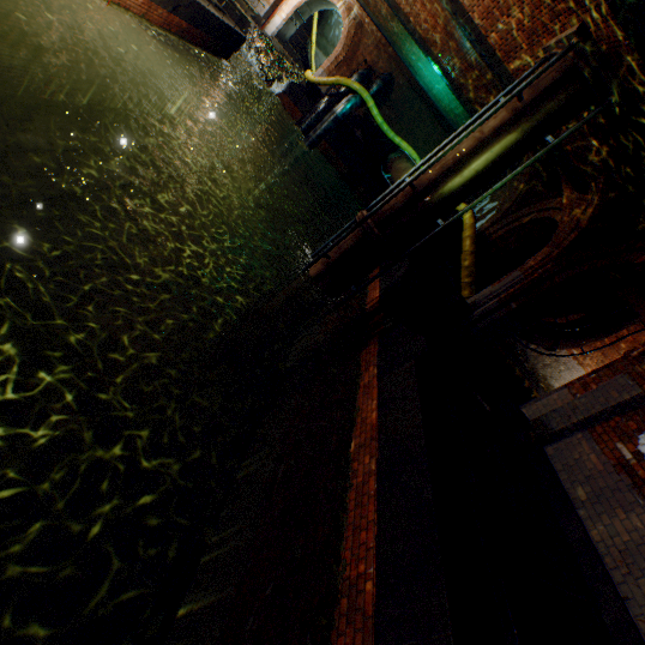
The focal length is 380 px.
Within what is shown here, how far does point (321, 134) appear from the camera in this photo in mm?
18060

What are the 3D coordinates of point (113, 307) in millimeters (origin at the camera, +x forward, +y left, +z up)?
(8985, 5108, 376)

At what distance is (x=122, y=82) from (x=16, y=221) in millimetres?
6446

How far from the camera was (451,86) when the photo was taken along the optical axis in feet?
41.5

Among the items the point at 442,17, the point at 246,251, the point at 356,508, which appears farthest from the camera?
the point at 246,251

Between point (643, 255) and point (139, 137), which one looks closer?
point (643, 255)

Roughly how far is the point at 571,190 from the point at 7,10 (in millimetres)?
13103

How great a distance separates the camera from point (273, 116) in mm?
20572

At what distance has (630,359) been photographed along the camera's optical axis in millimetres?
6373

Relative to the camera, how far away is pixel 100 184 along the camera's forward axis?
35.1 ft

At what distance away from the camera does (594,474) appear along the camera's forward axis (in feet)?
18.2

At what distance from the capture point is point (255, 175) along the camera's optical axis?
21.3 metres

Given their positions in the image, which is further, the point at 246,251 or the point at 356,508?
the point at 246,251

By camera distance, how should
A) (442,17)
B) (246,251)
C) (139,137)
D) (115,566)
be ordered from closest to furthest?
(115,566) → (442,17) → (139,137) → (246,251)

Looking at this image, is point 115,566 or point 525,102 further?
point 525,102

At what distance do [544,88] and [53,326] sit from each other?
9893mm

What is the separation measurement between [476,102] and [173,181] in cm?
1115

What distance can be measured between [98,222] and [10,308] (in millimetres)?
4158

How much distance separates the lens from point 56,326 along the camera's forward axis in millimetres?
7382

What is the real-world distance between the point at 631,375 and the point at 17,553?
29.5 feet

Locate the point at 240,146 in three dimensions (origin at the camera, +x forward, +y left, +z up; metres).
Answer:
(21.29, 4.80, 10.14)

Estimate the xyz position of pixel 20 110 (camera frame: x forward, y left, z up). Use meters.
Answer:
(8.90, 7.62, 5.34)

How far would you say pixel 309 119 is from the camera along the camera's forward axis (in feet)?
63.9
